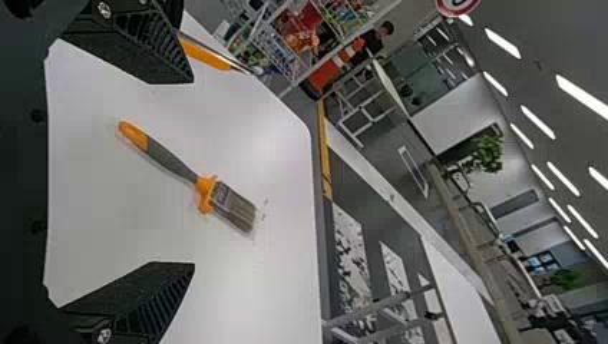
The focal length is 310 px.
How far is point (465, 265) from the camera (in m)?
5.525
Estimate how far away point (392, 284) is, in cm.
262.6
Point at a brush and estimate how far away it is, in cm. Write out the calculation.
Position in the image: (222, 202)
Endpoints: (121, 131), (252, 226)
Size in the image = √((252 − 121)² + (226 − 131)²) = 162 px
Physical size ≈ 21.7 cm
Depth = focal length × physical size / size in the image = 310 × 21.7 / 162 = 41.5 cm
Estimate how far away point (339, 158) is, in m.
3.267
